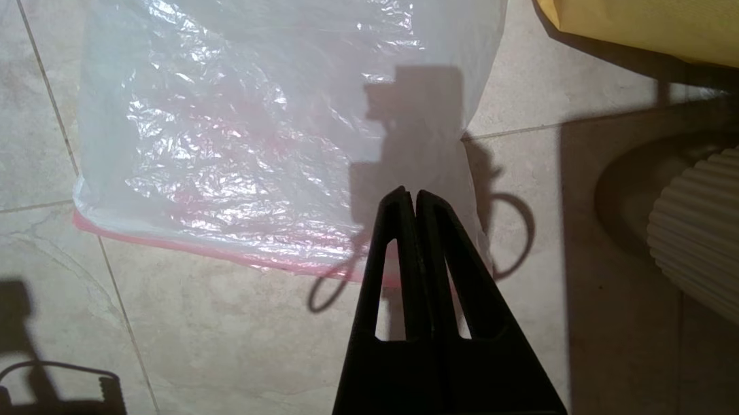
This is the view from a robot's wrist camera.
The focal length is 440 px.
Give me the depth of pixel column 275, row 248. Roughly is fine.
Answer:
17in
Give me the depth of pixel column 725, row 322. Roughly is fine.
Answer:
19in
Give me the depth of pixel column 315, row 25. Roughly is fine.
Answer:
13in
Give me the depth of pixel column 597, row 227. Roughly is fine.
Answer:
18in
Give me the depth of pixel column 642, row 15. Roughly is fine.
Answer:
13in
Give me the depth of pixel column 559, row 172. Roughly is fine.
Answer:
17in
